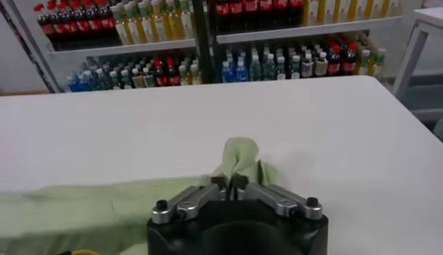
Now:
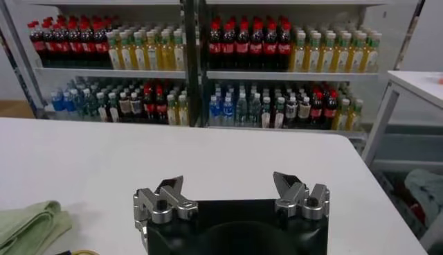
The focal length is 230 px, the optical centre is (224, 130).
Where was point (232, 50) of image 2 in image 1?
[241, 10]
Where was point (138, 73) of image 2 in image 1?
[147, 46]
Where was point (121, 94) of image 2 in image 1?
[133, 70]
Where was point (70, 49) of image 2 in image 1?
[78, 29]
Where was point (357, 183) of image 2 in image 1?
[388, 117]
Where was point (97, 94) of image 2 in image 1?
[110, 73]
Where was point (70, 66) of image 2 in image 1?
[80, 46]
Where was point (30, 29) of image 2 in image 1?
[36, 13]
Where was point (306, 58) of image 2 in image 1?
[320, 9]
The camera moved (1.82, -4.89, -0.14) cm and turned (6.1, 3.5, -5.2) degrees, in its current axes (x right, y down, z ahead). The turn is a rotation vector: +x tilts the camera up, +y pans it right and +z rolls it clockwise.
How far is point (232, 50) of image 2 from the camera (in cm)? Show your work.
Same point in image 1: (241, 10)
Lens distortion: small
Without the rotation = (241, 10) rotated by (-6.1, -3.5, 5.2) degrees = (236, 41)
Disparity in y = 41 - 50 = -9 px, too small to triangulate
Depth by eye ≈ 120.0 cm
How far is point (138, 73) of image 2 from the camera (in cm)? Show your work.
Same point in image 1: (147, 46)
Lens distortion: small
Without the rotation = (147, 46) rotated by (-6.1, -3.5, 5.2) degrees = (141, 64)
Disparity in y = 64 - 73 = -9 px, too small to triangulate
Depth by eye ≈ 125.1 cm
